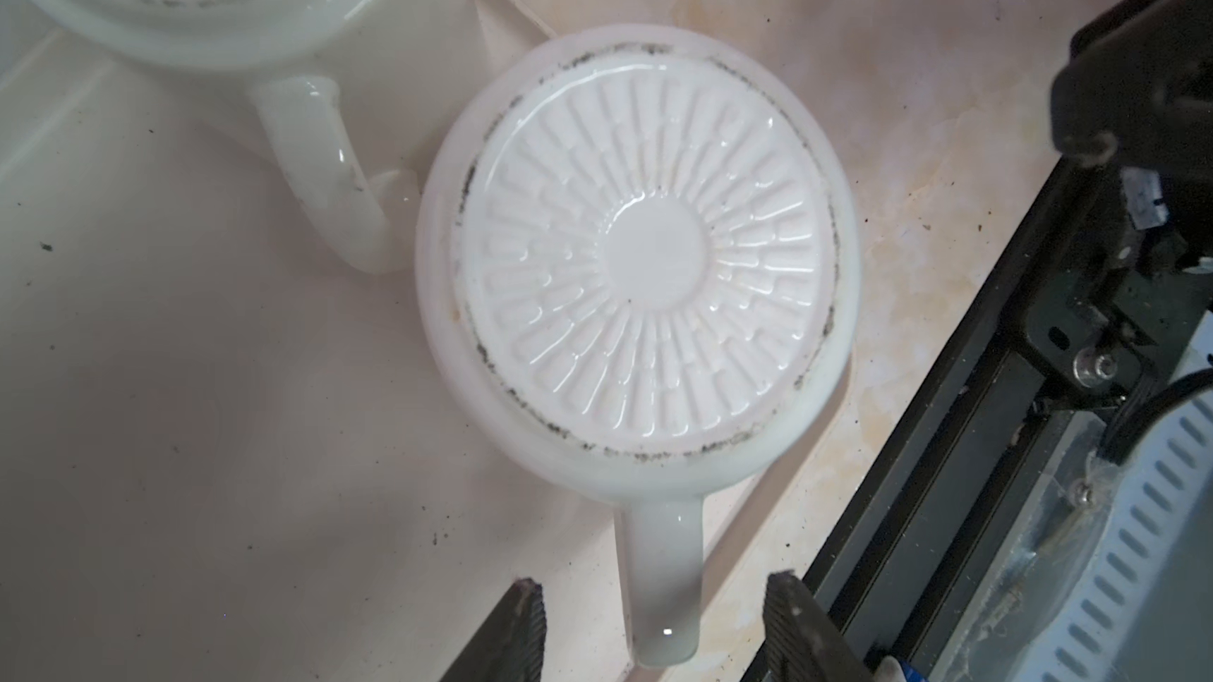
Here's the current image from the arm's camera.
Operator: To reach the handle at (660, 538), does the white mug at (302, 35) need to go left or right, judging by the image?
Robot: right
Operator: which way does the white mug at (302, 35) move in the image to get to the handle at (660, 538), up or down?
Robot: down
